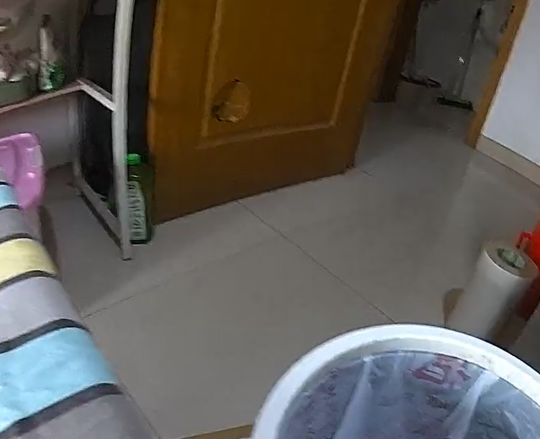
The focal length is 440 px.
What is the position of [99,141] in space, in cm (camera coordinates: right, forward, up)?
(-46.7, 114.7, 23.4)

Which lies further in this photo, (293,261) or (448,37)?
(448,37)

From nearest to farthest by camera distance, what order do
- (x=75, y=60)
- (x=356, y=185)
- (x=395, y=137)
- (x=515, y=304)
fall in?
(x=515, y=304) < (x=75, y=60) < (x=356, y=185) < (x=395, y=137)

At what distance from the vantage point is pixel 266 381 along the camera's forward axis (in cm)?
81.3

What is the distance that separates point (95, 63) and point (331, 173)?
92.8 cm

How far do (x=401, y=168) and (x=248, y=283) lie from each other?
3.488 ft

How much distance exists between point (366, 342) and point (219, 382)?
1.941 feet

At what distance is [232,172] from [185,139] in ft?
0.690

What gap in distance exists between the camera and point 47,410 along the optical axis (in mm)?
168

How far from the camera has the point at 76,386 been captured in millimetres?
182

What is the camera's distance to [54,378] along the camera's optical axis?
7.24 inches

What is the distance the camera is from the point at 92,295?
0.968 meters

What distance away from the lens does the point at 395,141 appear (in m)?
2.177

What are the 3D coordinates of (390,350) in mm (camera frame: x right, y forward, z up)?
(83, 288, -89)

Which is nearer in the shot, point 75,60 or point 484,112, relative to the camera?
point 75,60

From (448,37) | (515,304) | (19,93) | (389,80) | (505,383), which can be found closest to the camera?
(505,383)

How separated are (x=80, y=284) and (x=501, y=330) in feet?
3.230

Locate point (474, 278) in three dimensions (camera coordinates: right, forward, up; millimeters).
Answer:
(440, 879, -115)

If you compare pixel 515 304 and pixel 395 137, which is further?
pixel 395 137

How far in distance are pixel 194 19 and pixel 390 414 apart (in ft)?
3.225

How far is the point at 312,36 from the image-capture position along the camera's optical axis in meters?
1.243

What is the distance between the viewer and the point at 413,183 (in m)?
1.745

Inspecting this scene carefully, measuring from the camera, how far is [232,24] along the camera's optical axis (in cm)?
106.3
